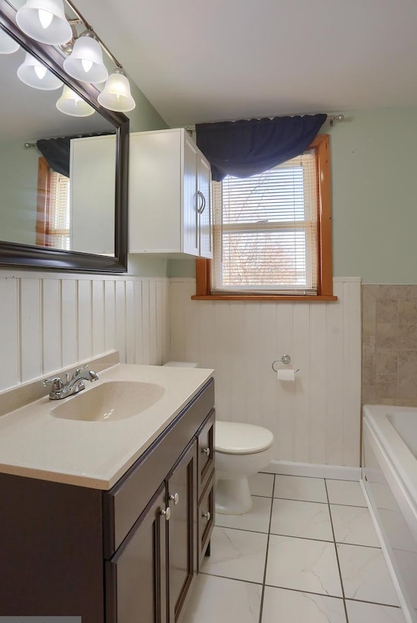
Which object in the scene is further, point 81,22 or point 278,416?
point 278,416

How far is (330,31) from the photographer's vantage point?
5.06ft

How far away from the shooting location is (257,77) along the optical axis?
1895 mm

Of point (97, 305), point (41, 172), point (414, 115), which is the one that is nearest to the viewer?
point (41, 172)

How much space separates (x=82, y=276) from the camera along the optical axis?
4.96 feet

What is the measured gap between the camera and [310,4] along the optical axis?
1390mm

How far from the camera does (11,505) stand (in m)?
0.83

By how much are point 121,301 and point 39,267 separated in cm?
67

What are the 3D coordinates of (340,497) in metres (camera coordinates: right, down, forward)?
(0.81, 1.14, 2.24)

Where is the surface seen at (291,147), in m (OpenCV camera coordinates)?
(0.55, -1.10, 2.29)

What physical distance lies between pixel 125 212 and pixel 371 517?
7.09 ft

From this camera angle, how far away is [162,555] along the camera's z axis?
107 cm

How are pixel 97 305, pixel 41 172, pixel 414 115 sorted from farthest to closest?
pixel 414 115
pixel 97 305
pixel 41 172

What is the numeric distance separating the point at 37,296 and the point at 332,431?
206 centimetres

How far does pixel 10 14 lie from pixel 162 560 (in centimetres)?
171

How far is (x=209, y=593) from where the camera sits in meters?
1.56

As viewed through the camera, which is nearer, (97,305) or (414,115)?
(97,305)

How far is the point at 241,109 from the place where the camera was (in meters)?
2.26

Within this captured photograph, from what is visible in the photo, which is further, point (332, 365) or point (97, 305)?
point (332, 365)

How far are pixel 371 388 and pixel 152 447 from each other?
6.11 feet

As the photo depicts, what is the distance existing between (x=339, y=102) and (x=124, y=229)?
1.59m

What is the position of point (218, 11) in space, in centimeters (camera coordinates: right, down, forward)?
(4, -127, 141)

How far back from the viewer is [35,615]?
84cm
